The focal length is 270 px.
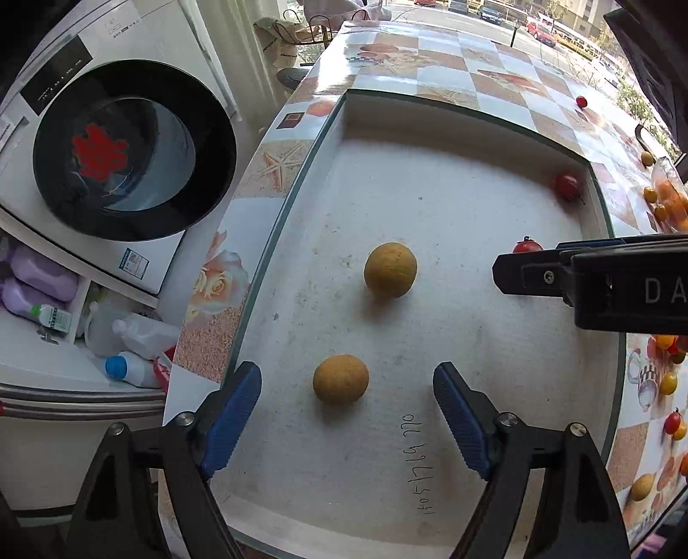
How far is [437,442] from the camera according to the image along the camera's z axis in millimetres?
116

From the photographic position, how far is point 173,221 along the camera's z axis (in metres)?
0.55

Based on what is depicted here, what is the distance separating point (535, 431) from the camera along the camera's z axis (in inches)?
2.40

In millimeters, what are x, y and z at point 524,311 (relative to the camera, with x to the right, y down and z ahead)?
(105, 10, 132)

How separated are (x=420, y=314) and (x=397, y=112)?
15.3 cm

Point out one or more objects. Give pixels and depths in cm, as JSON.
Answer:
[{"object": "white tray", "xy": [430, 142], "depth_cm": 17.6}]

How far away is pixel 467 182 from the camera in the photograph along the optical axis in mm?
162

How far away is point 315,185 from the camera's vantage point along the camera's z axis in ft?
0.51

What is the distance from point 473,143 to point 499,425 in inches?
7.79

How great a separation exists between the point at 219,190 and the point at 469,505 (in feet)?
2.04

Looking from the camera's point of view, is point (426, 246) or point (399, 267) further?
point (426, 246)

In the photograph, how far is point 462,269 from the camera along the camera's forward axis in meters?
0.14

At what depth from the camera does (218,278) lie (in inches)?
6.32

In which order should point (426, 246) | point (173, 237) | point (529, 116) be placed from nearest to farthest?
point (426, 246) → point (529, 116) → point (173, 237)

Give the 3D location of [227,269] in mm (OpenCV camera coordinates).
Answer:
(-78, -16, 162)

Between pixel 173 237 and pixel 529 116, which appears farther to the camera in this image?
pixel 173 237

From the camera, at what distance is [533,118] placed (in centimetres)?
18.8

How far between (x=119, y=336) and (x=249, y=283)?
2.263 ft
